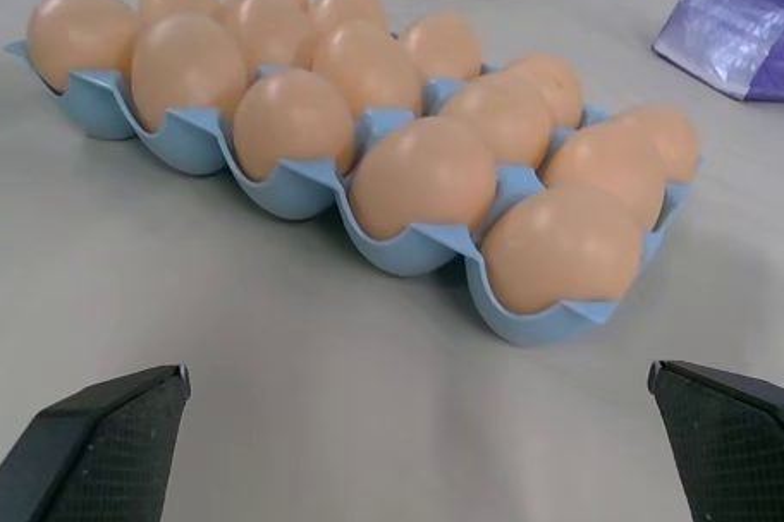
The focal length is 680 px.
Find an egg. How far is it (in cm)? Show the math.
Location: (427, 174)
Edges: (353, 183), (493, 170)
Size in pixels = sqrt((493 - 353)**2 + (183 - 170)**2) = 141 px
Real size ~ 4.5 cm
Distance = focal length * real size / size in pixels = 680 * 4.5 / 141 = 21.7 cm
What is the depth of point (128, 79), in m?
0.258
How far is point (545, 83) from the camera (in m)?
0.268
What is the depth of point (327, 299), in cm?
22.7
